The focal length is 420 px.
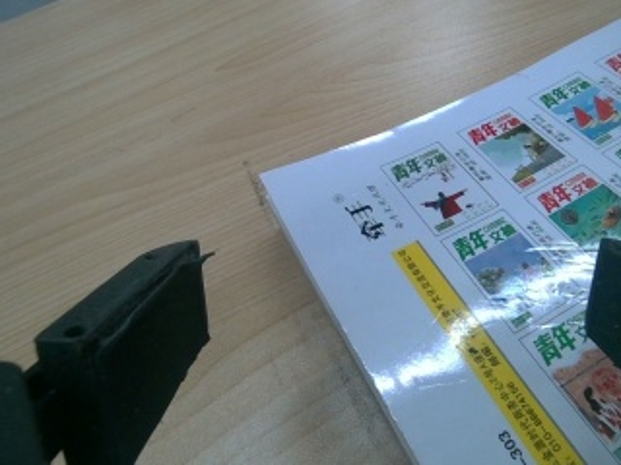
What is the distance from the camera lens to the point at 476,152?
14.5cm

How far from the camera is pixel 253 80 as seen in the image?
232 millimetres

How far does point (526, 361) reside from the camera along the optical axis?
0.341ft

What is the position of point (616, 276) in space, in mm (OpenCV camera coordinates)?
(60, 9, 77)

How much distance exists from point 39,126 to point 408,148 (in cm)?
21.7

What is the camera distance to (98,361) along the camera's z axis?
6.2 cm

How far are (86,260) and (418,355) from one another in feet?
0.482

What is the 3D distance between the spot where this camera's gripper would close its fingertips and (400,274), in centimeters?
1.5

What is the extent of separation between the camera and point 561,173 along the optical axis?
0.133 m

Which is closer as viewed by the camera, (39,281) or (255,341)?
(255,341)

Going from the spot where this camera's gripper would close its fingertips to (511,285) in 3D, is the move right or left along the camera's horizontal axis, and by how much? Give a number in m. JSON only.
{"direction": "right", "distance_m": 0.037}

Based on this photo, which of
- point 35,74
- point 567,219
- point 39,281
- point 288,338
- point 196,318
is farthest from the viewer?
point 35,74

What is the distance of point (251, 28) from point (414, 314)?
21.9 centimetres

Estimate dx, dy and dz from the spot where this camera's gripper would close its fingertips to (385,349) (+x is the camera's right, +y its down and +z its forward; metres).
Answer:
(0.000, 0.024, 0.000)

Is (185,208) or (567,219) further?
(185,208)

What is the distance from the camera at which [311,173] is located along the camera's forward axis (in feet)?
0.492

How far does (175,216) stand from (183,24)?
0.533ft

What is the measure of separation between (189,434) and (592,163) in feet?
0.520

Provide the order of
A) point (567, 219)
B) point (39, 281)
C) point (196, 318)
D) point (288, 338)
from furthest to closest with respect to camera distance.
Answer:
1. point (39, 281)
2. point (288, 338)
3. point (567, 219)
4. point (196, 318)

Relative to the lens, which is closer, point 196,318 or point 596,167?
point 196,318

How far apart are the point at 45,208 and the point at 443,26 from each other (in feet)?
0.728

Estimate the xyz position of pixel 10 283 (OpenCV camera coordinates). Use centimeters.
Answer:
(-12.7, 2.2, 19.1)

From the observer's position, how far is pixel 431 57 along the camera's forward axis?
0.687 ft

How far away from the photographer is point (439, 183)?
0.141m

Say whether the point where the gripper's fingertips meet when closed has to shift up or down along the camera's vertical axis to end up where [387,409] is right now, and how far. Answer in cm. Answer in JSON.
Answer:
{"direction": "down", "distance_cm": 3.8}

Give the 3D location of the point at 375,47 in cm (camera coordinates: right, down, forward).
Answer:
(3.5, -10.0, 22.4)

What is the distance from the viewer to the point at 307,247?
0.134 meters
